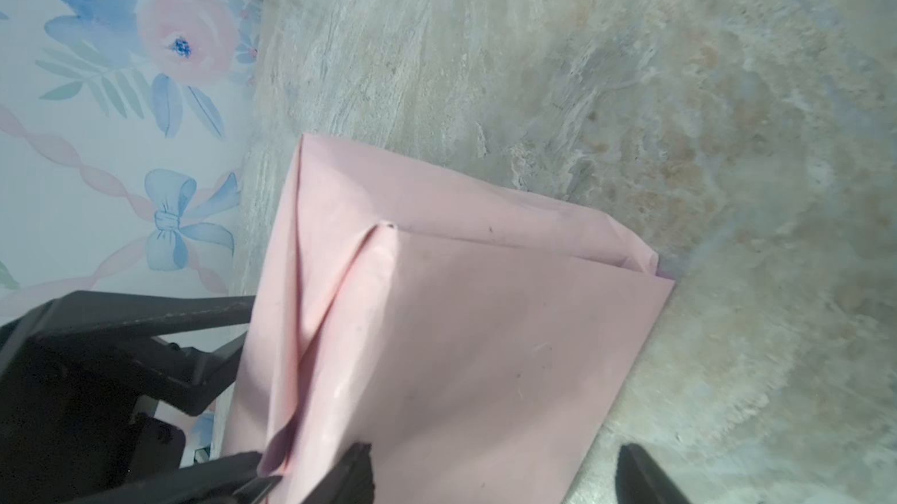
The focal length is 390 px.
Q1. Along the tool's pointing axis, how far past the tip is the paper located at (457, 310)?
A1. 1.7cm.

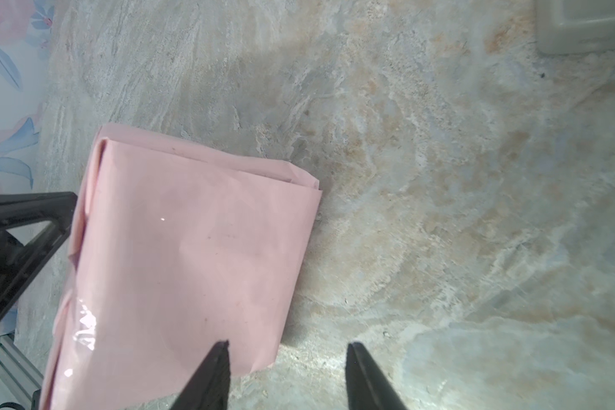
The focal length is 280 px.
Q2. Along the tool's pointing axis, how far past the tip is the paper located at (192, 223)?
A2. 6.8cm.

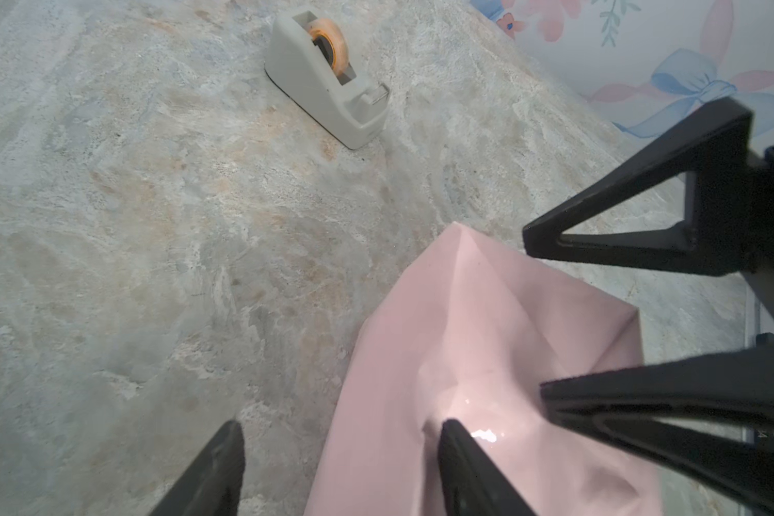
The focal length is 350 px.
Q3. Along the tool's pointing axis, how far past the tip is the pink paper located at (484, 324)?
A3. 3.1cm.

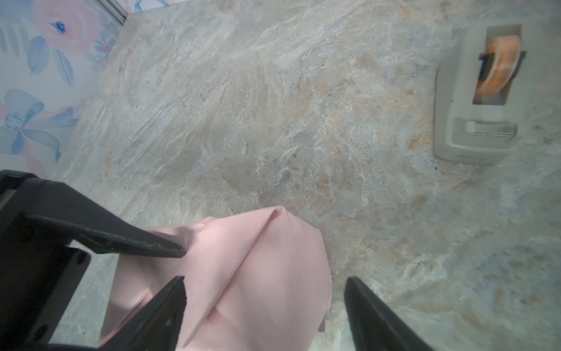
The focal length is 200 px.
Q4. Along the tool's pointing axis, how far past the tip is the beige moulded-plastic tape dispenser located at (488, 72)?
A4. 13.0cm.

